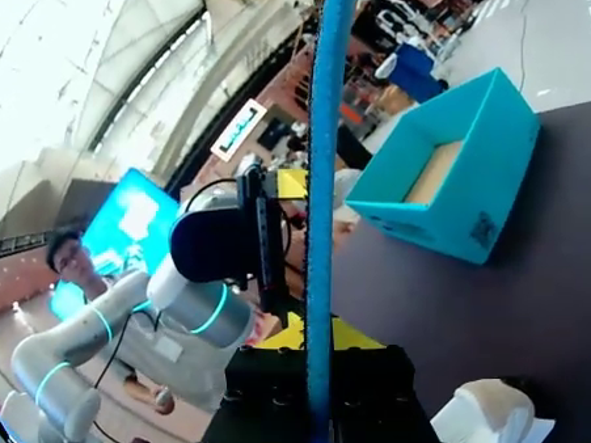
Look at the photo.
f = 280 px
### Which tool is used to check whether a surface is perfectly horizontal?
a spirit level

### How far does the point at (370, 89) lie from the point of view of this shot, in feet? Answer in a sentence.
The point at (370, 89) lies at roughly 17.7 feet from the camera.

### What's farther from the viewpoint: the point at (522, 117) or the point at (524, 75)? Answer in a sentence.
Between the point at (524, 75) and the point at (522, 117), the one that lies farther from the camera is the point at (524, 75).

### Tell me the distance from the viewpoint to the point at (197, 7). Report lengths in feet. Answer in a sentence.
As far as I can tell, the point at (197, 7) is 15.0 feet from the camera.

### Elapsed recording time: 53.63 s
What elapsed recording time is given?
53.63 s

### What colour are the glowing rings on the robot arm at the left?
light blue (cyan)

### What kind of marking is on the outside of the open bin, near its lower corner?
a dark square code-like patch

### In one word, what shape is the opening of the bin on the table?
rectangular

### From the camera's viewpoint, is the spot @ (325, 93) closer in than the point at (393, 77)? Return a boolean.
True

